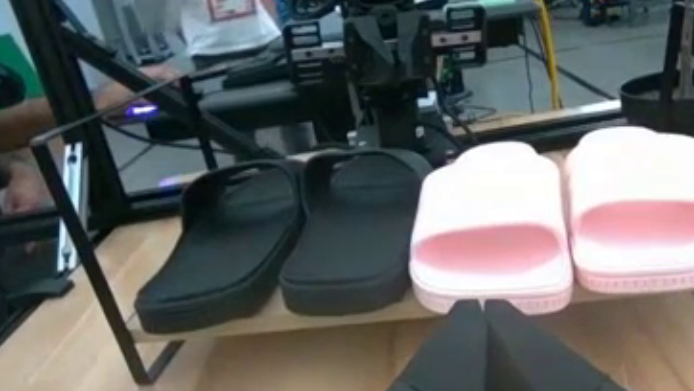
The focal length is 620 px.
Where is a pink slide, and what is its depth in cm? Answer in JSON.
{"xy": [487, 246], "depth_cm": 37.5}
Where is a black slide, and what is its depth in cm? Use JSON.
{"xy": [211, 286], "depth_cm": 38.4}
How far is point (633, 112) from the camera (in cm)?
56.5
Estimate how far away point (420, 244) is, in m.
0.383
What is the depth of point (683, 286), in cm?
33.9
